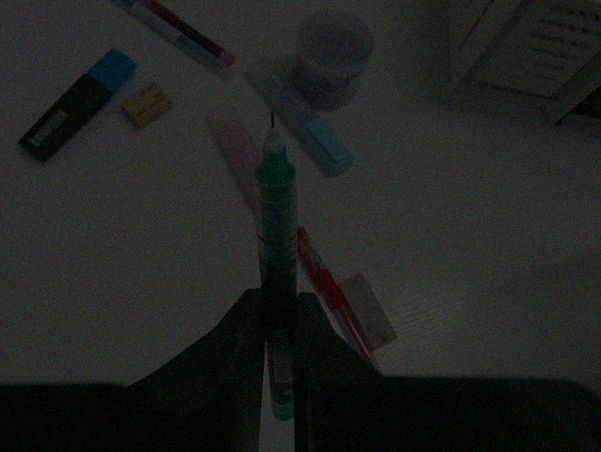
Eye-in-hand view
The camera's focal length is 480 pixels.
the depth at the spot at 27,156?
35.1 cm

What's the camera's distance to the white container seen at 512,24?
34.9 cm

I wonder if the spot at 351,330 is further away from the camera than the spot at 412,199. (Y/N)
N

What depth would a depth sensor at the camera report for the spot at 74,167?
35.4 cm

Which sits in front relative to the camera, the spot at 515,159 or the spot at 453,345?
The spot at 453,345

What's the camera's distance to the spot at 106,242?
33.7 cm

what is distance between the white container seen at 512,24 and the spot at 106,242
32.8 cm

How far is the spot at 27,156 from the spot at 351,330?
26.6 cm

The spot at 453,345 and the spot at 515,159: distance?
17.9 cm

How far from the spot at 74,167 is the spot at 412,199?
26.0 cm

